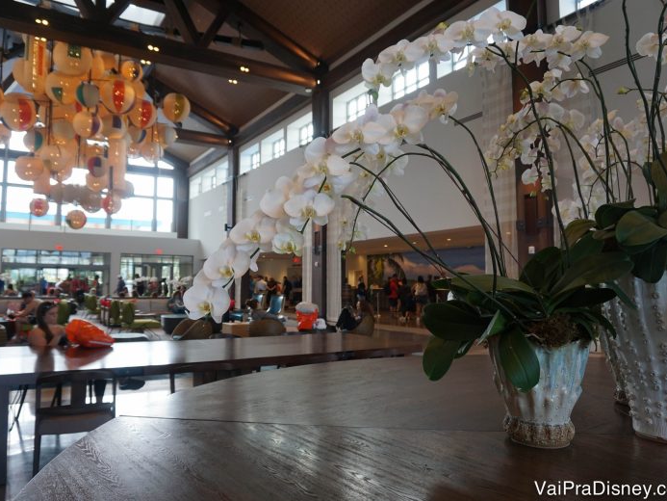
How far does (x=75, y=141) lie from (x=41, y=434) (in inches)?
267

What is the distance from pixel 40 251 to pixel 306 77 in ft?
41.4

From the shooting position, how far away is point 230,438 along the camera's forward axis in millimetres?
878

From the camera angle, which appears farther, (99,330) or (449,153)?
(449,153)

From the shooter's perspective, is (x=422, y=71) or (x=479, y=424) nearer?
(x=479, y=424)

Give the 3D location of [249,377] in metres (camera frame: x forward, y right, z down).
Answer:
(1.51, -0.27, 0.41)

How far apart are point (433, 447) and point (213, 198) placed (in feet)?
60.1

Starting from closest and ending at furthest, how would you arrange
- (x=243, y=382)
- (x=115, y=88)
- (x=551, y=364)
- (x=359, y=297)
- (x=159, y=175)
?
(x=551, y=364) → (x=243, y=382) → (x=115, y=88) → (x=359, y=297) → (x=159, y=175)

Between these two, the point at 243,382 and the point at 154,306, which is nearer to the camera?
the point at 243,382

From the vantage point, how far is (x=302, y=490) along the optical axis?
65 cm

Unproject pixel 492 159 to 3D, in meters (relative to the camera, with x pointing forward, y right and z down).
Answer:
(1.12, 0.37, -0.21)

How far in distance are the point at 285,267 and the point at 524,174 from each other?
64.6ft

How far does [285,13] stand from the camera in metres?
10.2

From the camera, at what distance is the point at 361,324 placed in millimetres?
4723

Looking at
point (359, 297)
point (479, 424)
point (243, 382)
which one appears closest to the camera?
point (479, 424)

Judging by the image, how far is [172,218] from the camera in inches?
824

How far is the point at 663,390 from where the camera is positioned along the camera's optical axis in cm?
78

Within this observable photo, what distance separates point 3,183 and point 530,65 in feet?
60.9

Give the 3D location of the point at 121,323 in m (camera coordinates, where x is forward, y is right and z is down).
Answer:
(9.38, -4.25, 1.46)

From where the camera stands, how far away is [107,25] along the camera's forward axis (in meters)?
8.60

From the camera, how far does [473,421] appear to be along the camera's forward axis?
961mm

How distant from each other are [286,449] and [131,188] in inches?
369

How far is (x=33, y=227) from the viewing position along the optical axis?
58.2 ft
